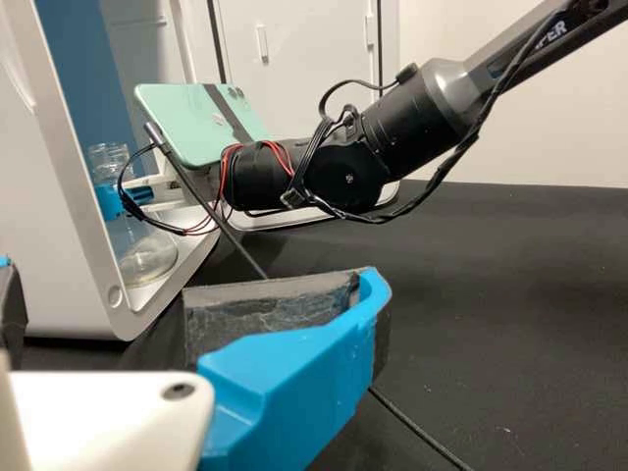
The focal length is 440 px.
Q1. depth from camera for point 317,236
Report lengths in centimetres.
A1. 59.3 cm.

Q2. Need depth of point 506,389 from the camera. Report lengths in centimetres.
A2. 32.5 cm.

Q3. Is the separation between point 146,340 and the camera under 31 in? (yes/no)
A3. Yes.

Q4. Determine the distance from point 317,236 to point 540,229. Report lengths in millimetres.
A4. 279 mm.

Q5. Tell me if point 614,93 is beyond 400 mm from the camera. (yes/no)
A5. Yes.

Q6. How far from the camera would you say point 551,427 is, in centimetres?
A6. 29.3 cm.

